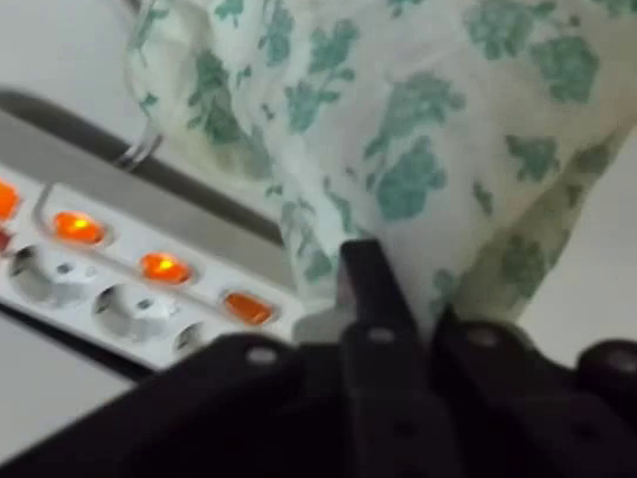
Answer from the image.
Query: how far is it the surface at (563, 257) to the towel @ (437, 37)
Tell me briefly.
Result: I'd say 280mm.
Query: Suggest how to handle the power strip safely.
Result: Keep it dry and avoid touching the sockets.
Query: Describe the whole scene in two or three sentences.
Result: A dark gripper at the bottom of the view is holding up a piece of white fabric with a green floral print. To the left, a white power strip with glowing orange switches lies next to a grey strip on a pale surface. The image is somewhat blurry.
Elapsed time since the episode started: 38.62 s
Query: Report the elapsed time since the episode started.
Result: 38.62 s
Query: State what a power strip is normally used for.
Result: Powering several electrical devices from one outlet.
